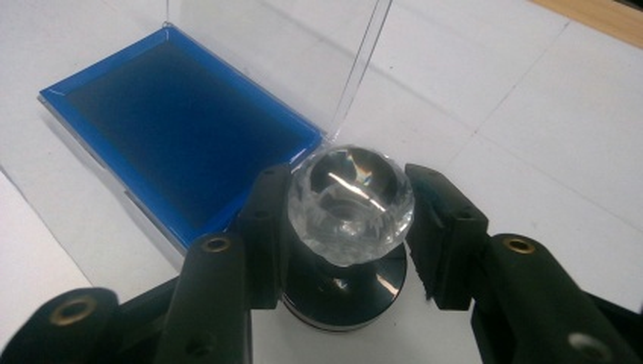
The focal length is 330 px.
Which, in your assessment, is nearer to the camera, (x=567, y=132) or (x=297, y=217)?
(x=297, y=217)

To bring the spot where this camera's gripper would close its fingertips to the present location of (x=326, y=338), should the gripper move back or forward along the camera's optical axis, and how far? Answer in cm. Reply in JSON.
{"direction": "forward", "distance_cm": 2.0}

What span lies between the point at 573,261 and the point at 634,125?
11.0 cm

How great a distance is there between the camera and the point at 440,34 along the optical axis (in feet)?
0.774

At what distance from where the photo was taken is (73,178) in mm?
167

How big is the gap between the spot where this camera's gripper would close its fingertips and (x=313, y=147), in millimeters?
57

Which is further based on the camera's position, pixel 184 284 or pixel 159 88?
pixel 159 88

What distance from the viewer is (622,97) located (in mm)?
209

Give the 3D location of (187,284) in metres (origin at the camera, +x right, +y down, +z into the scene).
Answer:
(-0.025, 0.019, 0.062)

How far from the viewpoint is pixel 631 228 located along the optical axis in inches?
6.38

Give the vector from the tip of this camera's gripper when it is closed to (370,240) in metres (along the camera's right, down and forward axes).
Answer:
(0.004, 0.006, -0.028)

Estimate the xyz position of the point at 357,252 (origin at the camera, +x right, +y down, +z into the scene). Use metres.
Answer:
(0.009, 0.018, 0.084)

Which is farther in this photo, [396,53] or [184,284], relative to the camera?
[396,53]

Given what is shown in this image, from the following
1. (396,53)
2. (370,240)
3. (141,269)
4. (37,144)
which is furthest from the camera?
(396,53)

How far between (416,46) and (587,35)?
131 millimetres

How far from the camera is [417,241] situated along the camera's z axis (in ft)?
0.306

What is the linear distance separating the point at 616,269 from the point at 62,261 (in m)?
0.251

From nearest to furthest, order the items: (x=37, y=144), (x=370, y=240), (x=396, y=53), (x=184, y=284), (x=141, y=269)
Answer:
(x=184, y=284)
(x=370, y=240)
(x=141, y=269)
(x=37, y=144)
(x=396, y=53)

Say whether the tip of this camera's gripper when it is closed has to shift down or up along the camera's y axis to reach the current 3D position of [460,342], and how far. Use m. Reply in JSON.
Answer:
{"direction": "down", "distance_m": 0.057}

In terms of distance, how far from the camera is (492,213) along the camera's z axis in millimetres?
163

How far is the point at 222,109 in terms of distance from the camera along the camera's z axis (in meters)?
0.174

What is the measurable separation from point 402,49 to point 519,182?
0.381ft

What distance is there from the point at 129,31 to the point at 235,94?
11.5cm

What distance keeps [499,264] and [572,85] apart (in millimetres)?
210

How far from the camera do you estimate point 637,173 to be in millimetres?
179

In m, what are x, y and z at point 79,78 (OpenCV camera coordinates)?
(-0.134, -0.058, 0.182)

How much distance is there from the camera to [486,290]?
0.233ft
